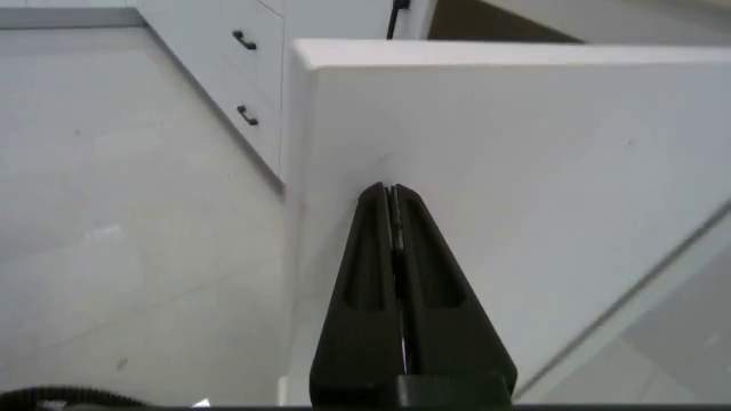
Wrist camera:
Input: At what distance from the camera does the point at (128, 211) appear? I need it in m.
Output: About 1.04 meters
Input: What's the camera depth reading for the point at (105, 29)? I need it in m.
Output: About 1.94 meters
Input: Is it more than 2 meters from the camera to the point at (71, 128)? (yes/no)
Output: No
Input: Compute the depth of the point at (120, 339) in camera coordinates. I need it in m.
Output: About 0.78 meters
Input: Find the distance between the point at (267, 168) and the point at (71, 128). I need it in m.
Output: About 0.71 meters
Input: How much distance separates the camera from the point at (267, 168)? I need it in m.
Output: About 1.27 meters
Input: Find the distance between the point at (105, 29) and the point at (128, 211). I need it in m.
Output: About 1.47 meters
Input: Can you estimate how far the point at (219, 54) is from the point at (120, 339)? I need it in m.
Output: About 0.93 meters
